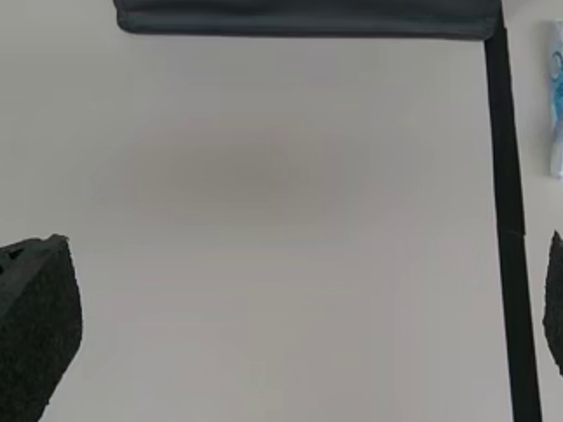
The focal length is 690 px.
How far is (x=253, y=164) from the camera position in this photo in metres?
0.499

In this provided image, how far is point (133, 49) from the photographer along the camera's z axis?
553mm

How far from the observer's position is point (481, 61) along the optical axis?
1.707 ft

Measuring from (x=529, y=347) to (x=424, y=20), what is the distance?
0.263 meters

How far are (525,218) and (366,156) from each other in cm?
12.1

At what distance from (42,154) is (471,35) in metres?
0.335

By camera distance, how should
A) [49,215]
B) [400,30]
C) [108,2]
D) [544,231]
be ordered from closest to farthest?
[544,231] → [49,215] → [400,30] → [108,2]

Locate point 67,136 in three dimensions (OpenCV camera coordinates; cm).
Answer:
(-15.6, -5.4, 52.4)

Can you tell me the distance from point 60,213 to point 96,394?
132 millimetres

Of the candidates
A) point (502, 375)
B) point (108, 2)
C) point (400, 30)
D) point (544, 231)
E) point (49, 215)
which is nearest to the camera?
point (502, 375)

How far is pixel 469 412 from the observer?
0.411 meters

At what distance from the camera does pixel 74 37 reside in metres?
0.563

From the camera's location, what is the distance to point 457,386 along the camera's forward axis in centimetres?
41.9

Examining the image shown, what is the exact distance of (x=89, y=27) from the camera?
0.566m

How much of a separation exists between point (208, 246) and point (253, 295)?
0.048 meters

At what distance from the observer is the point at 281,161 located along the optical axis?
499 mm

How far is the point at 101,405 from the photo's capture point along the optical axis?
0.437 meters

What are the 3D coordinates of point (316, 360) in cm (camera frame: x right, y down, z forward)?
(2.3, 9.4, 43.5)

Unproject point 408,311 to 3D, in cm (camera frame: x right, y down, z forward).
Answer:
(8.4, 6.6, 44.3)

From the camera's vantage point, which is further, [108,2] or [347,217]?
[108,2]

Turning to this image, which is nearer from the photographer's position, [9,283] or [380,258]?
[9,283]

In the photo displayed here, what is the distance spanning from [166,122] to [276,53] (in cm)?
10.1

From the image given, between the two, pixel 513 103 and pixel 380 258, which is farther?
pixel 513 103
